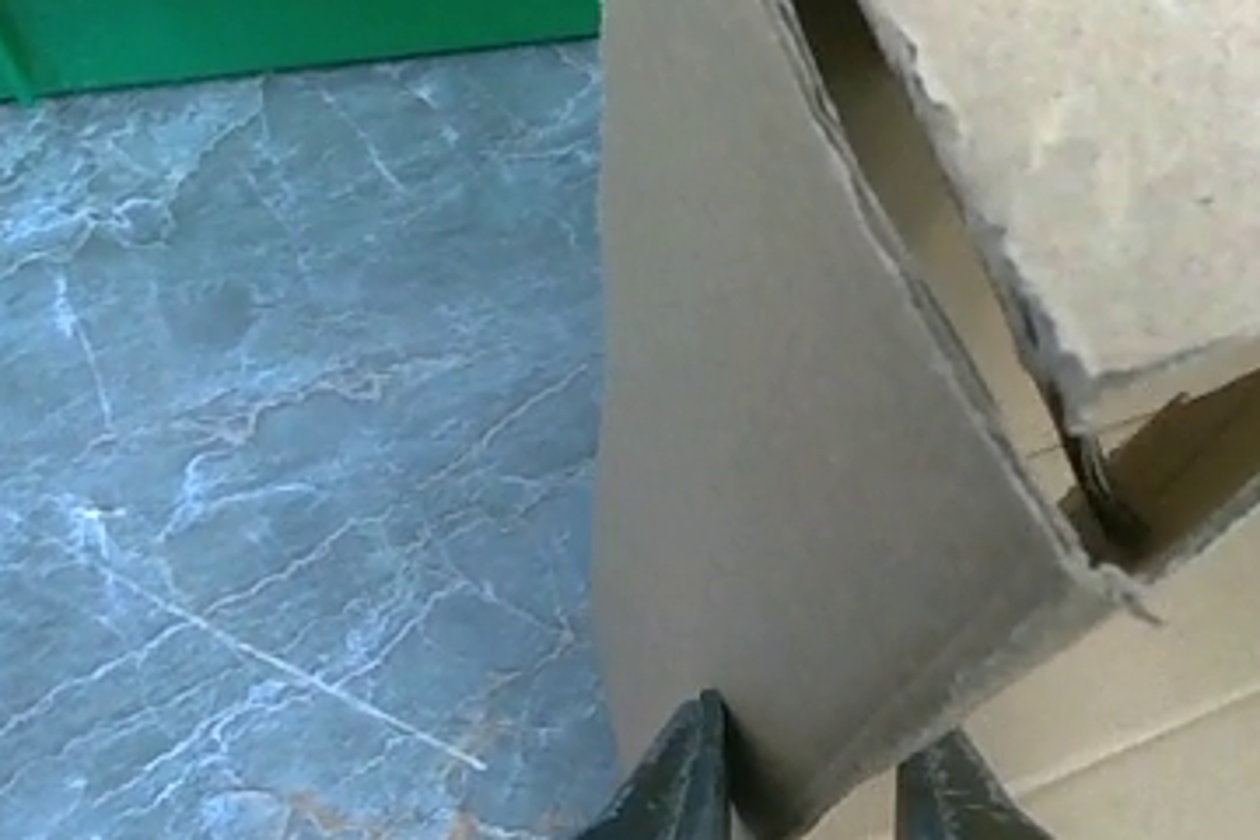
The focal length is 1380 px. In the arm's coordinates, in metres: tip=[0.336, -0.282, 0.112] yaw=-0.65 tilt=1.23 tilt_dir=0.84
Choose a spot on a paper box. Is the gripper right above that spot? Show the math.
Paper box: at (1100, 89)
Spot straight below the gripper: (815, 742)
Gap right in the image ≈ -0.001 m
Gap up in the image ≈ 0.017 m
Image right, in the arm's axes = (cos(yaw), sin(yaw)) = (cos(-0.65), sin(-0.65)) = (0.796, -0.605)
Image up, in the arm's axes = (-sin(yaw), cos(yaw)) = (0.605, 0.796)
Move = gap right × image right + gap up × image up = -0.001 × (0.796, -0.605) + 0.017 × (0.605, 0.796) = (0.009, 0.014) m
Target = tip + move = (0.336, -0.282) + (0.009, 0.014) = (0.345, -0.268) m
Distance to move = √(0.009² + 0.014²) = 0.017 m
Lined up (within 0.02 m)? 0.017 < 0.02, so yes
